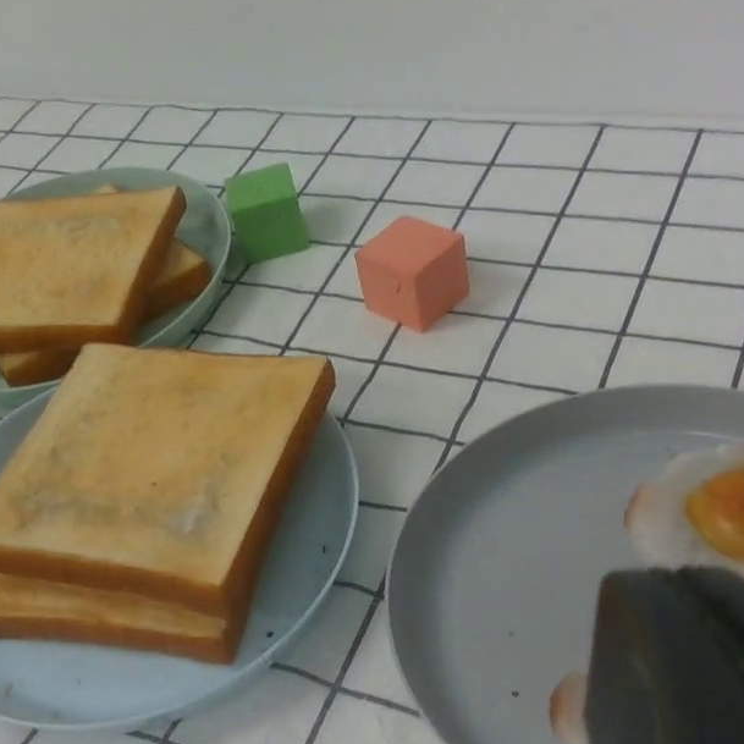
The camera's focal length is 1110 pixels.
the light-blue plate at (69, 687) depth estimate ... 0.41 m
larger camera distance the pink cube or the grey plate at (514, 540) ... The pink cube
the pink cube est. width ... 0.05 m
